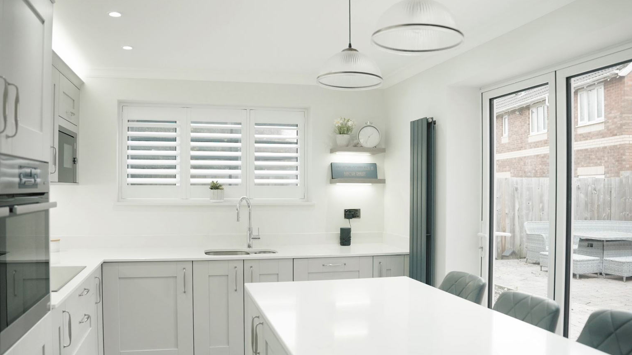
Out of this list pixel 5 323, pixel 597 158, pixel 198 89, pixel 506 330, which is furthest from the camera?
pixel 198 89

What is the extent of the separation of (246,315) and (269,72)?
2073 mm

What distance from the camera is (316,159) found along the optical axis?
435 centimetres

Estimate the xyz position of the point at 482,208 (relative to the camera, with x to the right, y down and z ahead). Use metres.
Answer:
(1.25, 0.23, 3.54)

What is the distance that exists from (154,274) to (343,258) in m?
1.45

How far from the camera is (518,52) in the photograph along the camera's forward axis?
2.77 meters

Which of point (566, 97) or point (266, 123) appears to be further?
point (266, 123)

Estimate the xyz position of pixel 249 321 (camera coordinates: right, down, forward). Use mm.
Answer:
(-338, 731, 2386)

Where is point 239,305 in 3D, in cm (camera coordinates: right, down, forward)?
(-58, 97, 358)

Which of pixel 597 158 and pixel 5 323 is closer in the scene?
pixel 5 323

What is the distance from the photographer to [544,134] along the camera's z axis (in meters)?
2.94

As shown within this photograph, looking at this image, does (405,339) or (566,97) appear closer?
(405,339)

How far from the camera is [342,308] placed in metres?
1.97

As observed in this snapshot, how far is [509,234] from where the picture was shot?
3.30 meters

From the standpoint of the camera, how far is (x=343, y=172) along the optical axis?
433cm

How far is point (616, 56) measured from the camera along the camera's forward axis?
2.45 meters

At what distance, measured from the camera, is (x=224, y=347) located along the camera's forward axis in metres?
3.53

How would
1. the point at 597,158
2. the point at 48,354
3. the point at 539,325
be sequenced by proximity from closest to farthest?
1. the point at 48,354
2. the point at 539,325
3. the point at 597,158

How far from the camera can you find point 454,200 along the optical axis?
349 centimetres

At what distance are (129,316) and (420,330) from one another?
2.49 m

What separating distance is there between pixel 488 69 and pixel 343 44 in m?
1.01

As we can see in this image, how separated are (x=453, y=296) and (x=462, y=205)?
1.39m

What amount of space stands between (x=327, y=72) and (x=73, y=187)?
2.77m
